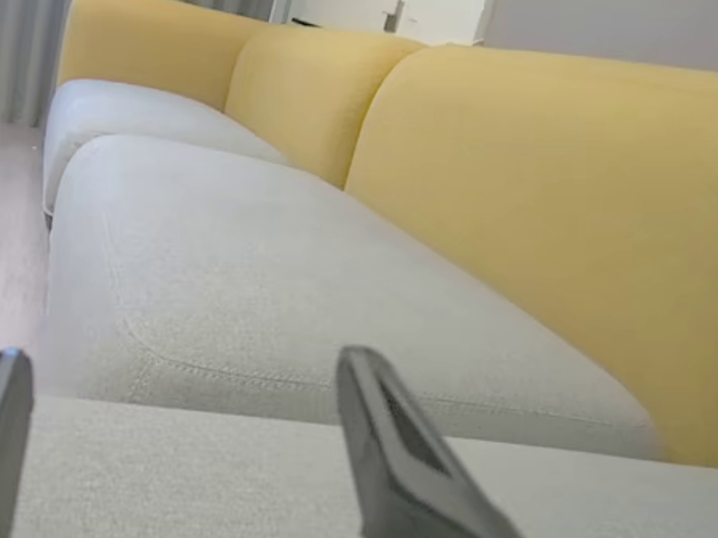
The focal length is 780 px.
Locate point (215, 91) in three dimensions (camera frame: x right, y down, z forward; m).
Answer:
(-0.516, -0.643, 2.801)

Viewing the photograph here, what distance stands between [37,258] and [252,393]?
1.301m

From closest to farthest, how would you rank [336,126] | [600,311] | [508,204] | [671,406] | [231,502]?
[231,502], [671,406], [600,311], [508,204], [336,126]

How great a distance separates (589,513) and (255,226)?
608mm

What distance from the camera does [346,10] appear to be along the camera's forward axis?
2805mm

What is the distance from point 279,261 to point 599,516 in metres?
0.463

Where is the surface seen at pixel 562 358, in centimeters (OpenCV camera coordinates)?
(20.2, 9.3, 85.9)

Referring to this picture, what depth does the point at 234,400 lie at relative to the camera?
61.3cm

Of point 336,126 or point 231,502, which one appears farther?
point 336,126

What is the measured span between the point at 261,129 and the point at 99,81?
0.690 meters

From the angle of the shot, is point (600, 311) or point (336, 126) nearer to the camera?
point (600, 311)

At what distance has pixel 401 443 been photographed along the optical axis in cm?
8.6

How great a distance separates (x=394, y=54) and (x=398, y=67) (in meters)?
0.112

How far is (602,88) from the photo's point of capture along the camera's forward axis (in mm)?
1132

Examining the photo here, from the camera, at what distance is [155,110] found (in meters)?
2.024

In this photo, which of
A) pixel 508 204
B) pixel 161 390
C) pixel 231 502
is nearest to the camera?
pixel 231 502

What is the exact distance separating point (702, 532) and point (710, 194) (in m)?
0.503

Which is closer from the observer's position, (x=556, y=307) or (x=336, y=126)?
(x=556, y=307)

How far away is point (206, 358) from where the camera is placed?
62.3cm

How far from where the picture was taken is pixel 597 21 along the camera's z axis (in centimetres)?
164.7

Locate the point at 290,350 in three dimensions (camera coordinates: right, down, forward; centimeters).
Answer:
(-5.9, 7.0, 66.6)

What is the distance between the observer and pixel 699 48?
1408 mm

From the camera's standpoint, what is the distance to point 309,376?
0.653 metres
